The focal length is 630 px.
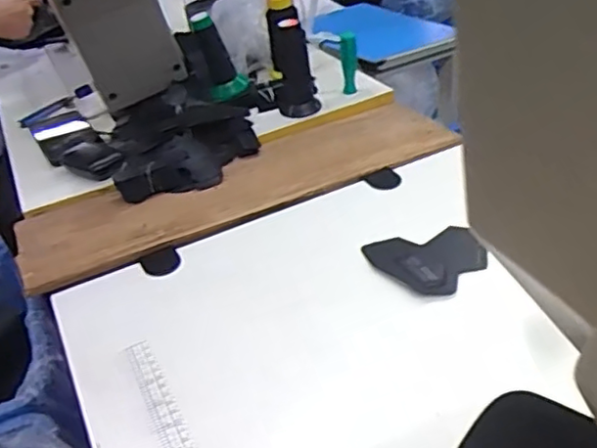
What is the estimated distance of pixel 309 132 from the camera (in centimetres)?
89.5

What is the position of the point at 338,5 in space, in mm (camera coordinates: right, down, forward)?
(88, -488, 1396)

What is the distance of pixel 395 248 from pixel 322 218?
3.97 inches

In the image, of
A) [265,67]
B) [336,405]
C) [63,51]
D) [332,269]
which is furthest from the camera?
[63,51]

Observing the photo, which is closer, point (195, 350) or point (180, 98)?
point (195, 350)

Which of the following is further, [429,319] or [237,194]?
[237,194]

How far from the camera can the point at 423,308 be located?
0.583m

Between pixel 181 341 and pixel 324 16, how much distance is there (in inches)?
40.18

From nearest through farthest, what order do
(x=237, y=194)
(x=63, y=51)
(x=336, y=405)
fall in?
(x=336, y=405) → (x=237, y=194) → (x=63, y=51)

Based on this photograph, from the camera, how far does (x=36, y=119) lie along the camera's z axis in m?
1.002

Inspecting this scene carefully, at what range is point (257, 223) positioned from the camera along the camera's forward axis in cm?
71.2

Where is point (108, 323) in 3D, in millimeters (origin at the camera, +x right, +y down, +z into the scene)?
(-184, 96, 604)

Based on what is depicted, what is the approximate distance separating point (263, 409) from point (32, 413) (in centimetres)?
36.0

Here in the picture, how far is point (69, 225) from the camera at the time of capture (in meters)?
0.734

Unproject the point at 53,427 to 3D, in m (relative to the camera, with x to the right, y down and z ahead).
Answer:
(-0.287, 0.239, 0.733)

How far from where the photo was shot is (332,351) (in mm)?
569

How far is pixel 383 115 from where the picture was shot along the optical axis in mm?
909

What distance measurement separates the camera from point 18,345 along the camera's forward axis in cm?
99.5

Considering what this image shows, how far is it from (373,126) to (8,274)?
691 millimetres

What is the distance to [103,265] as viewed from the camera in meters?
0.664

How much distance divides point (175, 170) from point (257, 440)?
395 mm

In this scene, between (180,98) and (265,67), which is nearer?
(180,98)

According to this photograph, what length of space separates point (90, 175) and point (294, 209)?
0.283m
